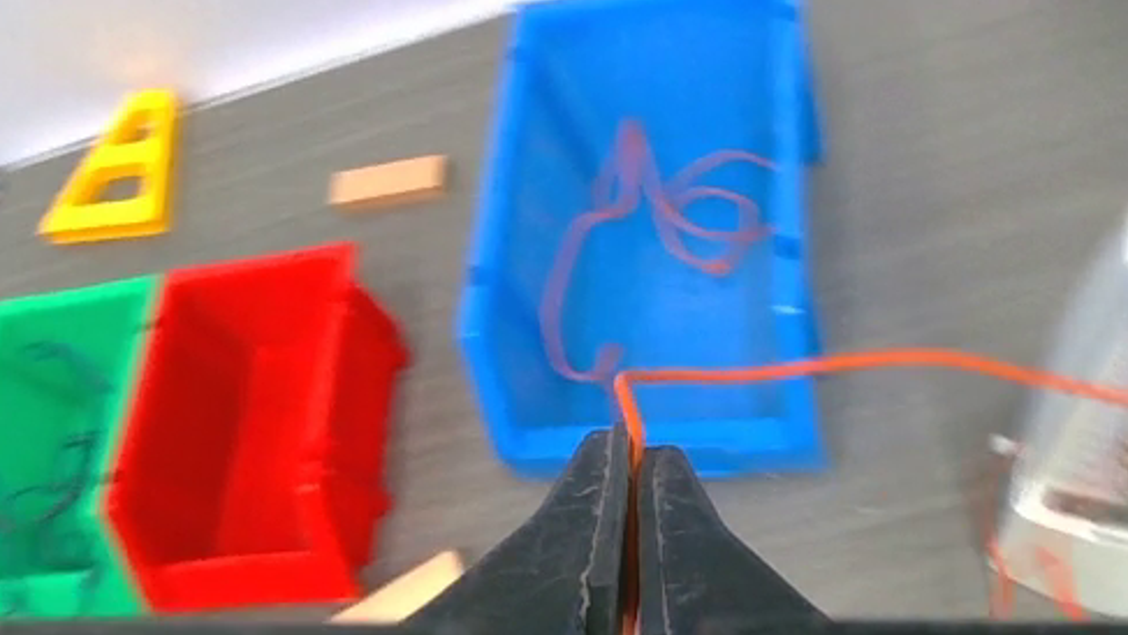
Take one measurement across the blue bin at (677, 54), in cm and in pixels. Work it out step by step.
Actual span: about 15.3 cm
Edges: (473, 240), (807, 200)
Apparent span = sqrt((807 - 473)^2 + (240 - 200)^2) = 336 px
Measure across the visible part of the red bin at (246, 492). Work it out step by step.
Actual span: about 13.0 cm
Edges: (130, 411), (385, 444)
Apparent span = sqrt((385 - 130)^2 + (444 - 411)^2) = 257 px
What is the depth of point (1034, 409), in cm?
42.2
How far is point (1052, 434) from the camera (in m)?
0.36
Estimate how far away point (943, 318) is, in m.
0.51
